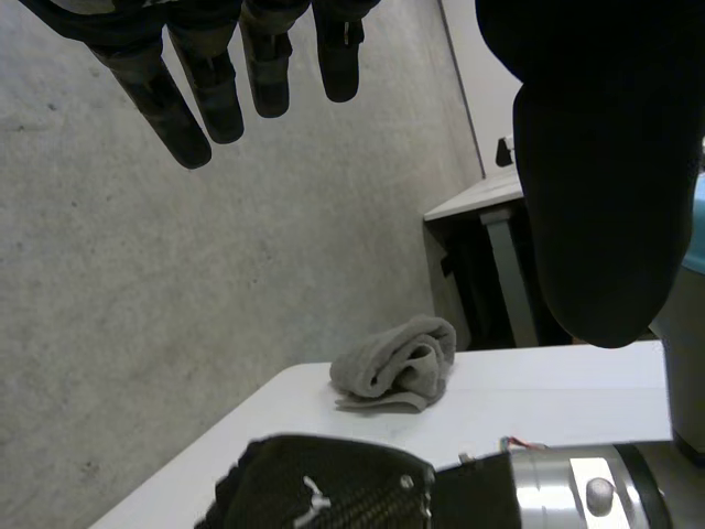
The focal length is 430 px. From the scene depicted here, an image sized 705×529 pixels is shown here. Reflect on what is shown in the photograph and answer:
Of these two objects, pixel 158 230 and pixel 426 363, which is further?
pixel 158 230

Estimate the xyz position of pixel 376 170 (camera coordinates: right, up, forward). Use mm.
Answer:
(70, 301, 1331)

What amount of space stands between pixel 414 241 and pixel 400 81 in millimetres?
587

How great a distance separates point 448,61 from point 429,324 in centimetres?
172.5

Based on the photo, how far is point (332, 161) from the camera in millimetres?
1158

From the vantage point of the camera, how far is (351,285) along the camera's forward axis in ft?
3.777

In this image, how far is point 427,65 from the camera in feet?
5.799

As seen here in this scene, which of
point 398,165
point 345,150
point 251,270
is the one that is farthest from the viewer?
point 398,165

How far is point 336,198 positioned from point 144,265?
564mm

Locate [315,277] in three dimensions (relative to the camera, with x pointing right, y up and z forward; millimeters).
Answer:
(-91, -22, 1040)

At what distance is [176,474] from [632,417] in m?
0.608

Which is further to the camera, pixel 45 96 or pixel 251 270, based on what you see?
pixel 251 270

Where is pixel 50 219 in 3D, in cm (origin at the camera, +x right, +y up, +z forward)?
(-42.5, 6.8, 60.0)

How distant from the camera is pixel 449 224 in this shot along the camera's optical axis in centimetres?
171.4

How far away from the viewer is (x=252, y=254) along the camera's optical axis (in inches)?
35.03

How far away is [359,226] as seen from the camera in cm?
121.8

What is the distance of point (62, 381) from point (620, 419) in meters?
0.700

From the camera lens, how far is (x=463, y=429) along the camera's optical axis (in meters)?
0.532

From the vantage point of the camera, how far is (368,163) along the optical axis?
130.1 cm

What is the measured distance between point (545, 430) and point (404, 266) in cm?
93.5

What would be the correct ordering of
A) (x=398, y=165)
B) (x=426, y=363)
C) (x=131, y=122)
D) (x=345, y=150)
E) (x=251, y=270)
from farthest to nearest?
1. (x=398, y=165)
2. (x=345, y=150)
3. (x=251, y=270)
4. (x=131, y=122)
5. (x=426, y=363)

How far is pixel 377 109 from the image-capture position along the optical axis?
1.386m
